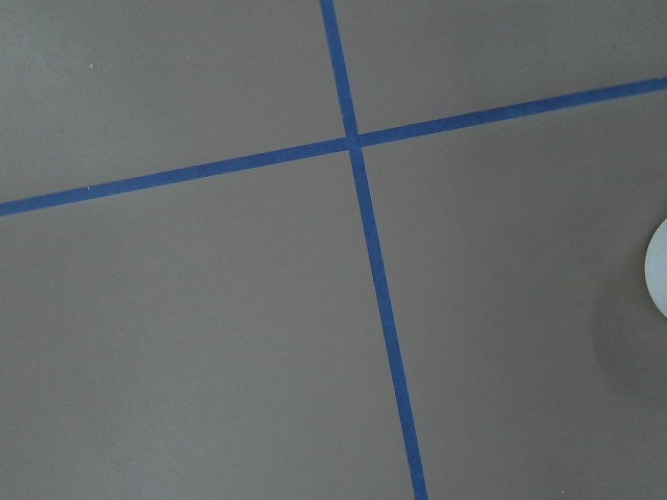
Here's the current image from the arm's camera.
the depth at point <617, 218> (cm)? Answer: around 36.3 centimeters
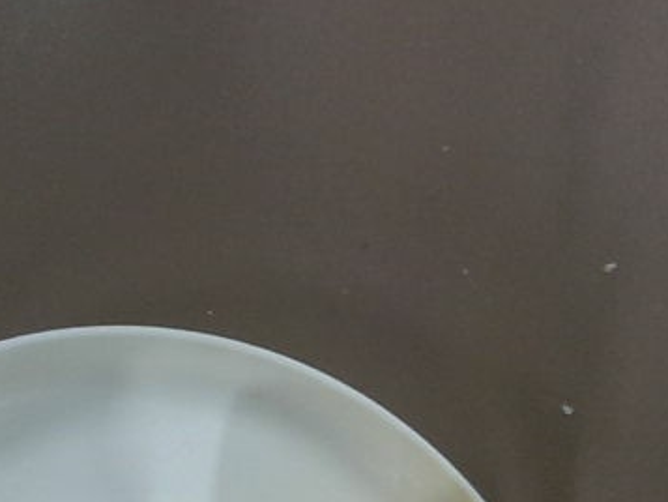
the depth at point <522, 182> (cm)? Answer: around 19.7 centimeters
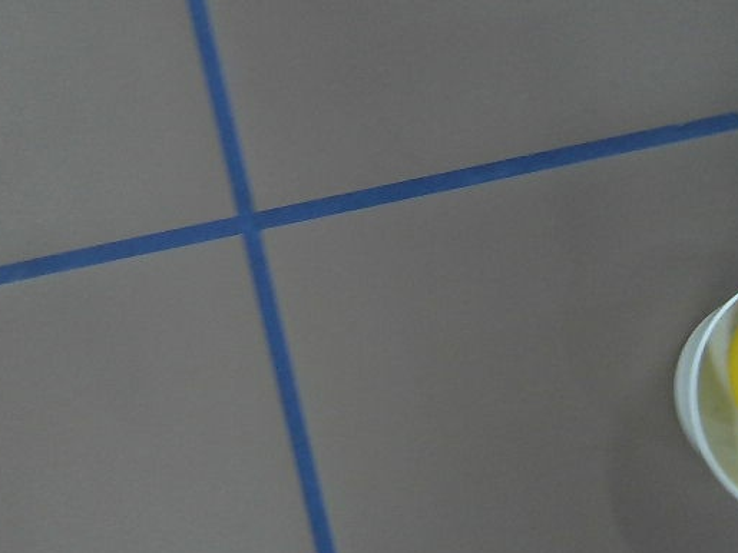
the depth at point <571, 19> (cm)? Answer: around 34.6 centimeters
